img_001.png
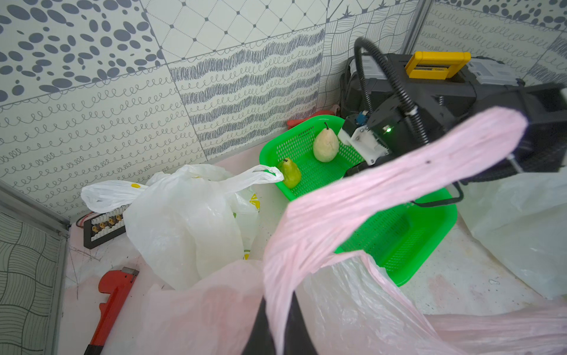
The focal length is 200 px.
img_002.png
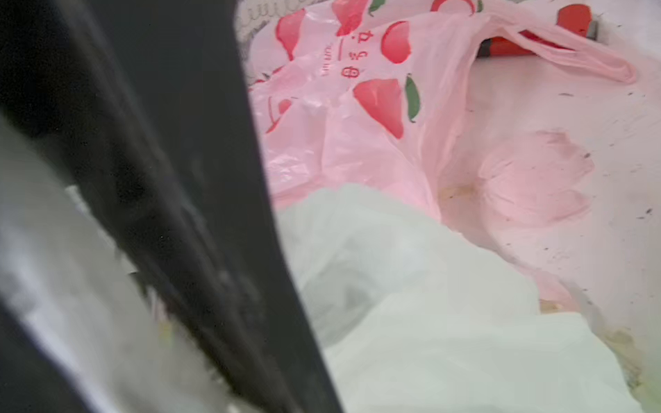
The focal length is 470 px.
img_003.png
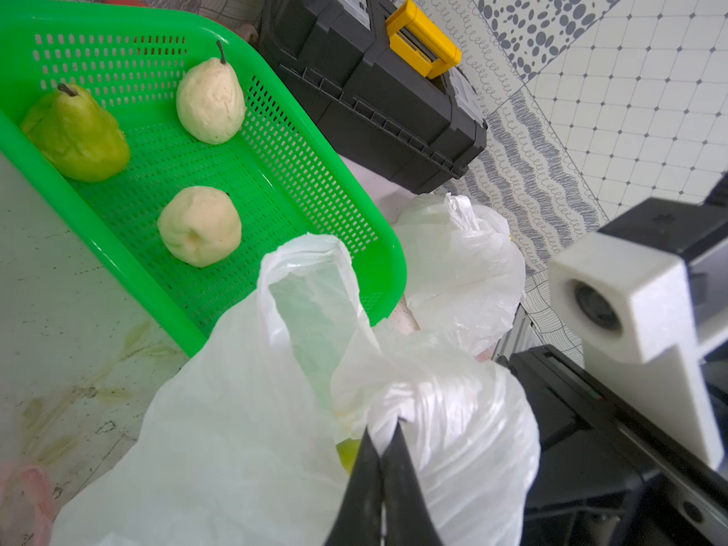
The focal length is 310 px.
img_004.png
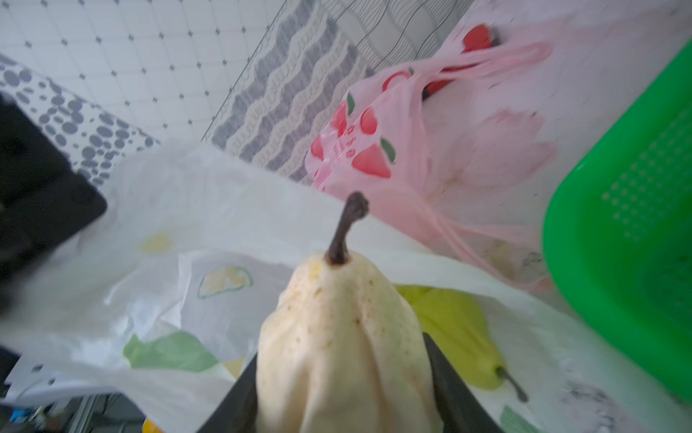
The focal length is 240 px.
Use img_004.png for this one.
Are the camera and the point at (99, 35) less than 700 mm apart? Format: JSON {"answer": true}
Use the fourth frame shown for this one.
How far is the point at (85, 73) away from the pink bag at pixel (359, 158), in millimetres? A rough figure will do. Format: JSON {"answer_mm": 431}
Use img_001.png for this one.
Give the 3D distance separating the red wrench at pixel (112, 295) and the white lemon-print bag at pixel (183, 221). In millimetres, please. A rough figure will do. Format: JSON {"answer_mm": 240}
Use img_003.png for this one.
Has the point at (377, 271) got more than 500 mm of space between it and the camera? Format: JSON {"answer": false}
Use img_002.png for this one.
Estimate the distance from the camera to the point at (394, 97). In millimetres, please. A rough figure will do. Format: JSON {"answer_mm": 371}
